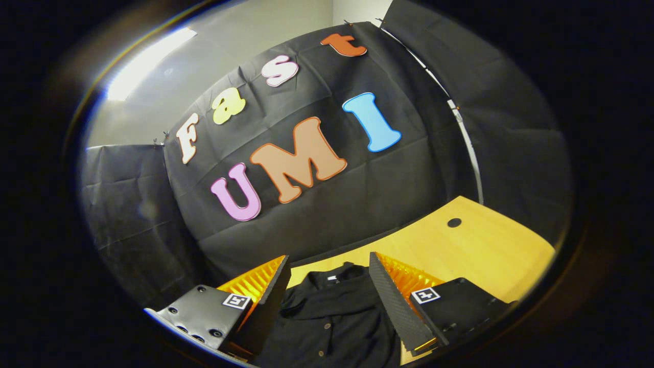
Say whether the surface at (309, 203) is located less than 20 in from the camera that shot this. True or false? false
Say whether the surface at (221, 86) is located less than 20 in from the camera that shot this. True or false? false
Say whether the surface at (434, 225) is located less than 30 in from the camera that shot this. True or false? true
